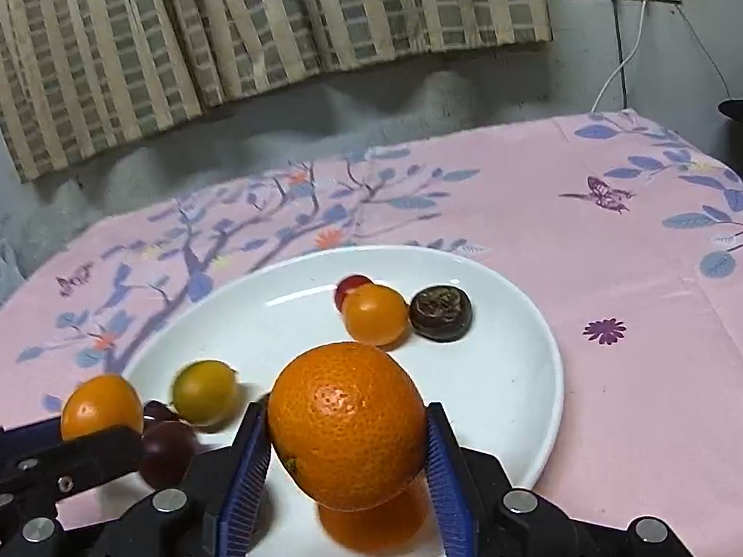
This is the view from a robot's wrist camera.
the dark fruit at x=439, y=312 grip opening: 3.7cm.
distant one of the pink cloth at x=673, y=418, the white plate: The white plate.
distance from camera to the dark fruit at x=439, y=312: 26.0cm.
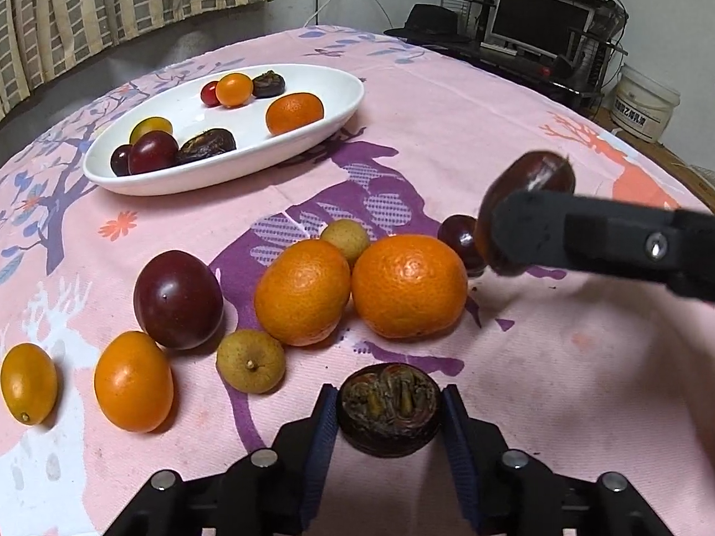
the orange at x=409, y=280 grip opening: 4.3cm.
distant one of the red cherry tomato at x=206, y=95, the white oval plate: The red cherry tomato.
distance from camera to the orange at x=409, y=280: 11.7cm.
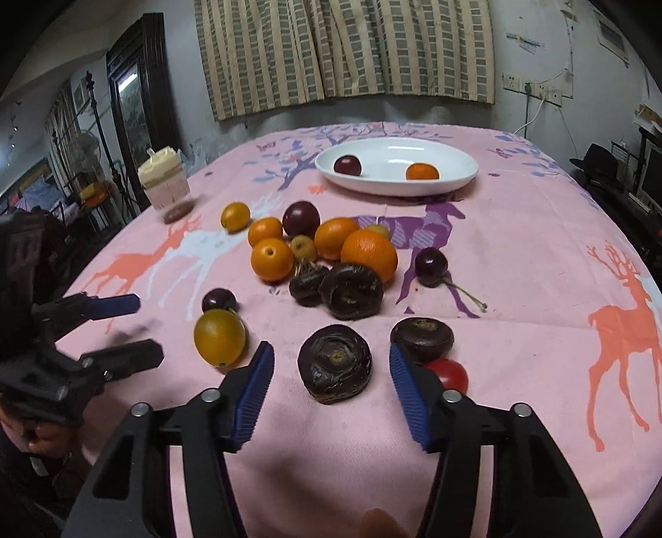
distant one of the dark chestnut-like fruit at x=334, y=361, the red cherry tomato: The dark chestnut-like fruit.
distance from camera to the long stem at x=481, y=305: 17.0cm.
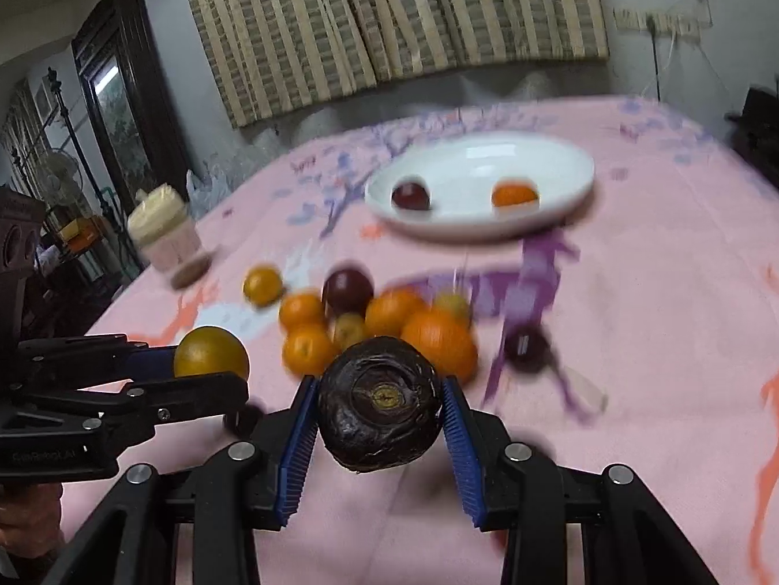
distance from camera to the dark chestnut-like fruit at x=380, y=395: 10.7cm.
